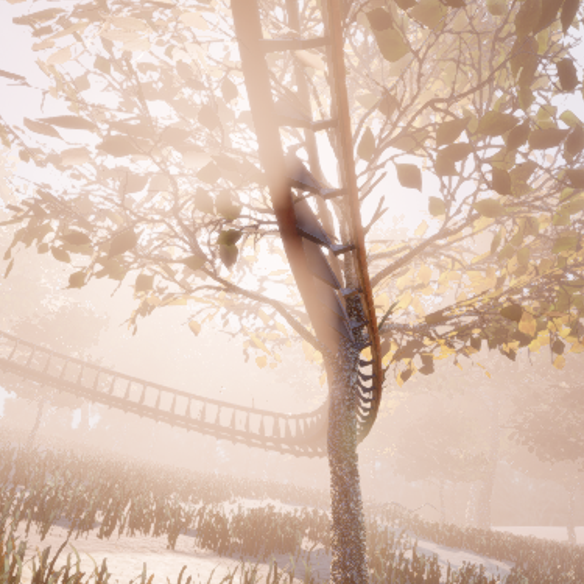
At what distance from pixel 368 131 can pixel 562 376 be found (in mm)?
46172

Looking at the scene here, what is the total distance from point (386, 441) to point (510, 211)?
215 ft

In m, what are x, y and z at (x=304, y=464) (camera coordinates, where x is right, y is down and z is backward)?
(1.85, 24.52, -67.03)

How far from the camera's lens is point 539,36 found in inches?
345

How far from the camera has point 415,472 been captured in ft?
164

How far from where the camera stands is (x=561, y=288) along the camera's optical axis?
11.8 metres

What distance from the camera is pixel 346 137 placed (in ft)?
23.4

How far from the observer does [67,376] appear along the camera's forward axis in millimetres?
38677

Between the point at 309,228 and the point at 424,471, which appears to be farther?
the point at 424,471

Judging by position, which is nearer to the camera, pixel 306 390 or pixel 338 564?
pixel 338 564

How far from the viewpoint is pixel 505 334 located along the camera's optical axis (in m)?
13.9

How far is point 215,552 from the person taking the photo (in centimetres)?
1534

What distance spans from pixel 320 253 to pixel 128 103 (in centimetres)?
593

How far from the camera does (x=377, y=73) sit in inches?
678

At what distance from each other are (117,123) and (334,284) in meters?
4.37

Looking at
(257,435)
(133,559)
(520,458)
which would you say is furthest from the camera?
(520,458)

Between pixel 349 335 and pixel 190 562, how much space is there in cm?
849

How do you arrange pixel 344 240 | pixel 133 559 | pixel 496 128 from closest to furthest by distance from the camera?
pixel 496 128 < pixel 344 240 < pixel 133 559

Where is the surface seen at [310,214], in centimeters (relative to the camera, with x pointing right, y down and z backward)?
(36, -128, -902)

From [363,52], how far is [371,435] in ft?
221

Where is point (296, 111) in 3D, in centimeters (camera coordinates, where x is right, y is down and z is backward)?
(10, -255, -778)

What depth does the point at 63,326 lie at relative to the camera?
129ft

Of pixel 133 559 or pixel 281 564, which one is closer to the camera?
pixel 133 559
